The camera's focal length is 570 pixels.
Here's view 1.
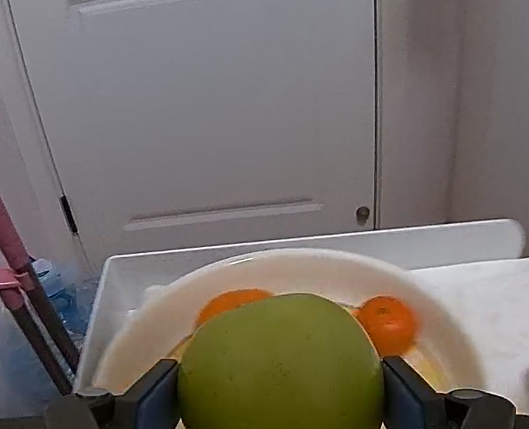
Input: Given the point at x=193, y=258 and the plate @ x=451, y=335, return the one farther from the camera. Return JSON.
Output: {"answer": "point at x=193, y=258"}
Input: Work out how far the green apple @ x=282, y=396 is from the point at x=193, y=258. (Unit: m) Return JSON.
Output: {"answer_m": 0.244}
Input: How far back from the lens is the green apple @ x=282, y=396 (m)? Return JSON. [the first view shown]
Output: {"answer_m": 0.117}
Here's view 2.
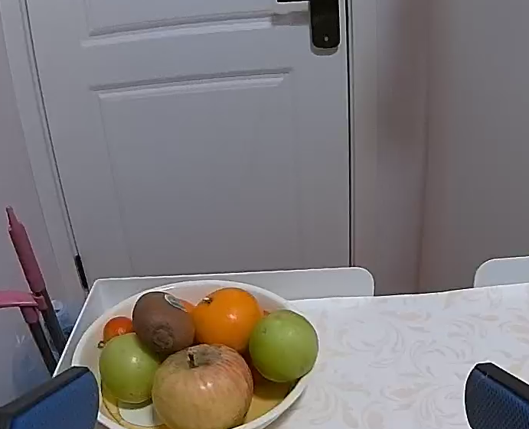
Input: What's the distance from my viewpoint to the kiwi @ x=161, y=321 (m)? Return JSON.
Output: {"answer_m": 0.412}
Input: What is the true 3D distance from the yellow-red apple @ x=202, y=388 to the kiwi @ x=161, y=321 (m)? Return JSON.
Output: {"answer_m": 0.064}
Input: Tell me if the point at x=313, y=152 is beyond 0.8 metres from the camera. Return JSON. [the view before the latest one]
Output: {"answer": true}
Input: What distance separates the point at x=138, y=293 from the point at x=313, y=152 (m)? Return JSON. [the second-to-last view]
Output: {"answer_m": 1.012}
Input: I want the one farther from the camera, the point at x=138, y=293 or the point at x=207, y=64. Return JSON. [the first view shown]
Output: {"answer": "point at x=207, y=64"}
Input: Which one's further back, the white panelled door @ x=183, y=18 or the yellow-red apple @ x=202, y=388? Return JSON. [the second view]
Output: {"answer": "white panelled door"}
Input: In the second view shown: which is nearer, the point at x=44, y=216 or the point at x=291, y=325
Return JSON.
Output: {"answer": "point at x=291, y=325"}
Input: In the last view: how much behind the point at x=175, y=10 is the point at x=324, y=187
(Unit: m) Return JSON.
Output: {"answer_m": 0.201}
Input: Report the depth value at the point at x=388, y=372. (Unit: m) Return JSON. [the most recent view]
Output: {"answer_m": 0.465}
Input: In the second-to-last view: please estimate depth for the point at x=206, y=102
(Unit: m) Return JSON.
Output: {"answer_m": 1.240}
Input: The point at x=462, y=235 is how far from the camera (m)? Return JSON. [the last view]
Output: {"answer_m": 1.169}
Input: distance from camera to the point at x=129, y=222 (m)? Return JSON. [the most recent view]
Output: {"answer_m": 1.524}
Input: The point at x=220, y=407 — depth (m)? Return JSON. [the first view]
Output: {"answer_m": 0.120}
